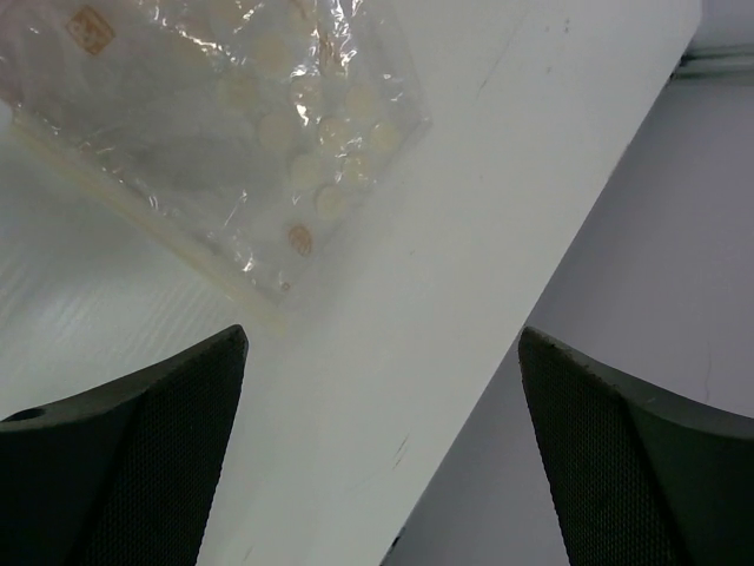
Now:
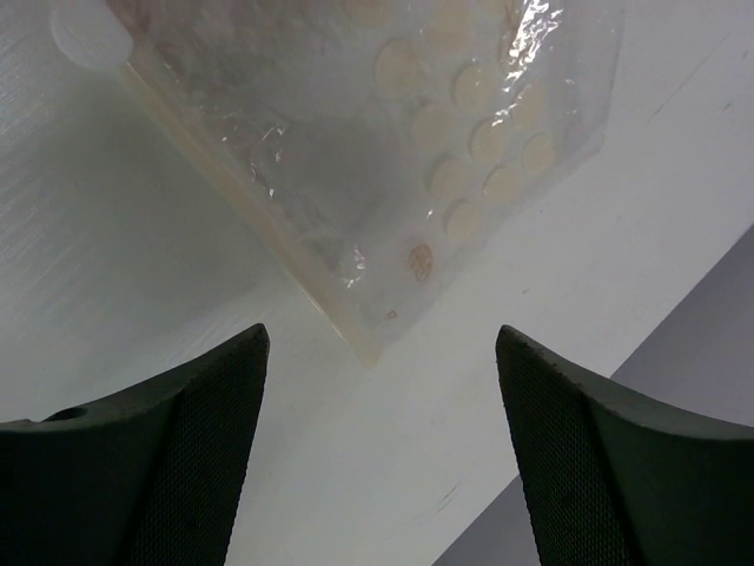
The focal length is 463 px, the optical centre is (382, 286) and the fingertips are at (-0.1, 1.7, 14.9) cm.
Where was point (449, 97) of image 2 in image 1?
[285, 105]
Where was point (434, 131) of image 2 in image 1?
[281, 134]
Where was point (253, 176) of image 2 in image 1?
[133, 191]
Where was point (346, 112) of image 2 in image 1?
[199, 131]
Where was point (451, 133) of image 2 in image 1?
[297, 133]
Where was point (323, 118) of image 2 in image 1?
[180, 139]
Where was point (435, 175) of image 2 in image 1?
[293, 168]
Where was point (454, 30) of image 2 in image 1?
[272, 55]
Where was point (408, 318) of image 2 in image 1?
[304, 289]
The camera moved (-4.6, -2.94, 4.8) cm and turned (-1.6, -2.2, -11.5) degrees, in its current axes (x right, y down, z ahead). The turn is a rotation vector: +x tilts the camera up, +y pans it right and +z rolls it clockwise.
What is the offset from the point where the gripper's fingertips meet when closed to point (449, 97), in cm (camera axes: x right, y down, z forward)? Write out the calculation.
In image 1: (285, 105)
Lens distortion: small
Without the rotation = (285, 105) rotated by (1.6, 2.2, 11.5) degrees = (342, 77)
Disparity in x = 342 − 449 = -107 px
Pixels from centre = 342 − 382 = -40 px
Depth = (focal length × move right − pixels from centre × move ahead) / disparity = (463 × (-4.6) − (-40) × 4.8) / (-107) = (-2129.8 − (-192)) / (-107) = -1937.8 / (-107) = 18.1 cm
Right of the camera = (x − centre x) × depth / focal length = (449 − 382) × 18.1 / 463 = 2.6 cm
Down from the camera = (y − centre y) × depth / focal length = (97 − 286) × 18.1 / 463 = -7.4 cm
Offset = (right, down, depth) − fingertips = (2.6, -7.4, 18.1) − (-0.1, 1.7, 14.9) = (2.7, -9.1, 3.2) cm
Would closing now pinch that exact spot? no
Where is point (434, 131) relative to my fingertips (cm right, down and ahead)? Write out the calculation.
In image 1: (281, 134)
Lens distortion: small
Without the rotation = (281, 134) rotated by (1.6, 2.2, 11.5) degrees = (332, 105)
Disparity in x = 332 − 434 = -102 px
Pixels from centre = 332 − 382 = -50 px
Depth = (focal length × move right − pixels from centre × move ahead) / disparity = (463 × (-4.6) − (-50) × 4.8) / (-102) = (-2129.8 − (-240)) / (-102) = -1889.8 / (-102) = 18.5 cm
Right of the camera = (x − centre x) × depth / focal length = (434 − 382) × 18.5 / 463 = 2.1 cm
Down from the camera = (y − centre y) × depth / focal length = (131 − 286) × 18.5 / 463 = -6.2 cm
Offset = (right, down, depth) − fingertips = (2.1, -6.2, 18.5) − (-0.1, 1.7, 14.9) = (2.2, -7.9, 3.6) cm
Would closing now pinch that exact spot? no
